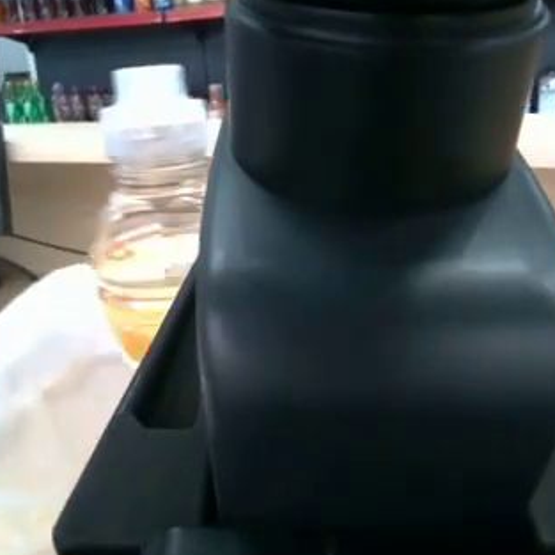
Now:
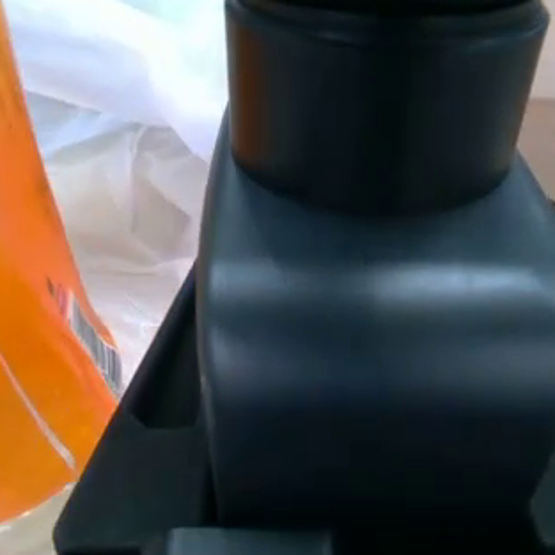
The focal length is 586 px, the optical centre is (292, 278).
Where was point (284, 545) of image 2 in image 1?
on the gripper
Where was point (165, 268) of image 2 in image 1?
hidden
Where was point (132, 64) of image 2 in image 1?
hidden
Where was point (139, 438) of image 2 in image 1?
on the gripper
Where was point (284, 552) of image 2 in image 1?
on the gripper
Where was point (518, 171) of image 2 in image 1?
on the gripper
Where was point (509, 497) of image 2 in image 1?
on the gripper
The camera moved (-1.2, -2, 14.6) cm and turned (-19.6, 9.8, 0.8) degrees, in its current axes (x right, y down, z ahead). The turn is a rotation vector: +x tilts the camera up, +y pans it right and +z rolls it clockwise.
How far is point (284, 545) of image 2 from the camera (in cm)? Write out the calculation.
Match in image 1: it moves with the camera, so can't triangulate
Depth by eye ≈ 6.3 cm
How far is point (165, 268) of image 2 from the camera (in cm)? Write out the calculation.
Match in image 1: hidden, so can't triangulate
Depth by eye ≈ 22.7 cm
